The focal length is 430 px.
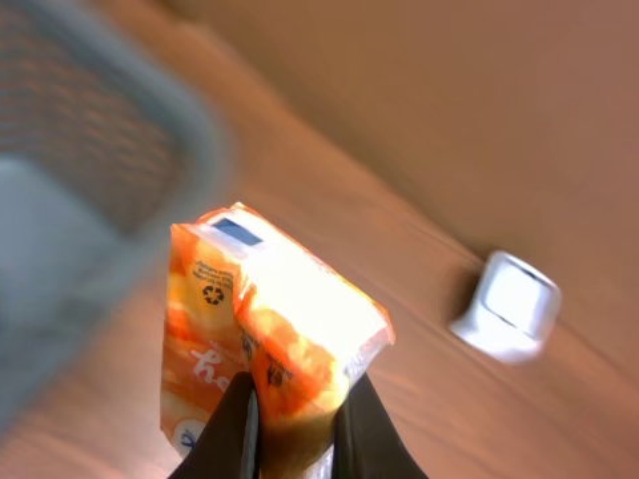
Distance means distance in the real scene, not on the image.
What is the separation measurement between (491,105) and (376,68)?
0.519 ft

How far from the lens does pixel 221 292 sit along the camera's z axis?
9.0cm

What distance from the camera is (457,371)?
644 mm

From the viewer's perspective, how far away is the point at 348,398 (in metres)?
0.071

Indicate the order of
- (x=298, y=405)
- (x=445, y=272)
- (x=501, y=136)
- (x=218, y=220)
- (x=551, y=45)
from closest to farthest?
(x=298, y=405), (x=218, y=220), (x=551, y=45), (x=501, y=136), (x=445, y=272)

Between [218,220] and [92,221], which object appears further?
[92,221]

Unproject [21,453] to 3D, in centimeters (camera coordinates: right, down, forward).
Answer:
(-29.5, 21.2, 40.0)

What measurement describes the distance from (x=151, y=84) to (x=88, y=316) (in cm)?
35.2

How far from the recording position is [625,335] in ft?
2.338

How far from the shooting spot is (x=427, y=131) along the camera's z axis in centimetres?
62.5

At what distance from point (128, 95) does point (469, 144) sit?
1.566ft

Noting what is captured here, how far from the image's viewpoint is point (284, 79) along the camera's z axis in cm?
69.1

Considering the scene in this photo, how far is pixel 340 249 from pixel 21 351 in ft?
1.363

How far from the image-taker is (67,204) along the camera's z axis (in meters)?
0.476

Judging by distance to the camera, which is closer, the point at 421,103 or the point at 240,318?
the point at 240,318

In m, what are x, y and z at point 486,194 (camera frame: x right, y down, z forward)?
(0.242, -0.065, 0.653)

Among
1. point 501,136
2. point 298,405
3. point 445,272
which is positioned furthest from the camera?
point 445,272

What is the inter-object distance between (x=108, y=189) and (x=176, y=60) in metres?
0.252

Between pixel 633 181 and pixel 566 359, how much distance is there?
0.336 m

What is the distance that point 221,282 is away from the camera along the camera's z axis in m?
0.089

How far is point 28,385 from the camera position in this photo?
1.301 ft

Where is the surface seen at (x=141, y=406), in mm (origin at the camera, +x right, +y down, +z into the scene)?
(-196, 184, 459)
